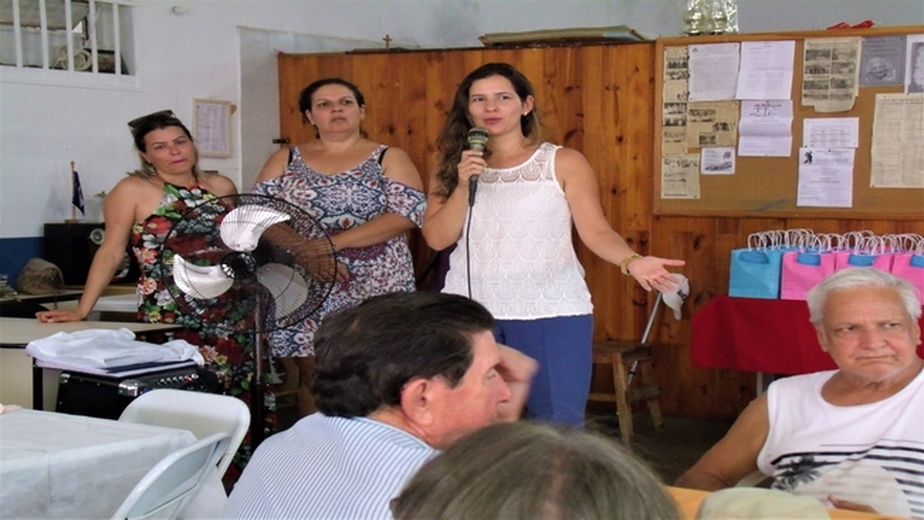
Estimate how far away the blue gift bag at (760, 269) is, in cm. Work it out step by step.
Opposite edges: (756, 232), (756, 298)
Actual size ~ 27.1 cm
Size in pixels = 298 - 232 = 66 px
Focal length ~ 1030 px
Distance = focal length * actual size / size in pixels = 1030 * 27.1 / 66 = 422.9 cm
